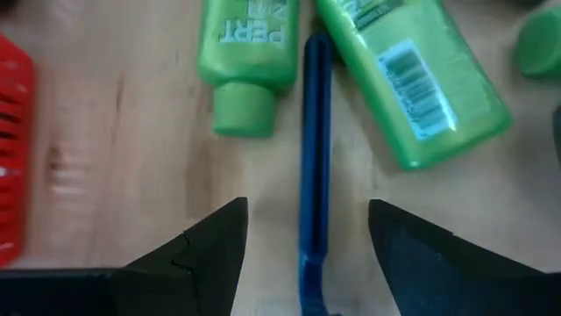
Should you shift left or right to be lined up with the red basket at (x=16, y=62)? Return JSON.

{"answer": "left"}

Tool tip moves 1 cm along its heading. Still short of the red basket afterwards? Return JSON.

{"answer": true}

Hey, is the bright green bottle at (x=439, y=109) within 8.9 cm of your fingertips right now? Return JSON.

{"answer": true}

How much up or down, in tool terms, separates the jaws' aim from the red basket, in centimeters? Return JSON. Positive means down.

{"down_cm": -5.4}

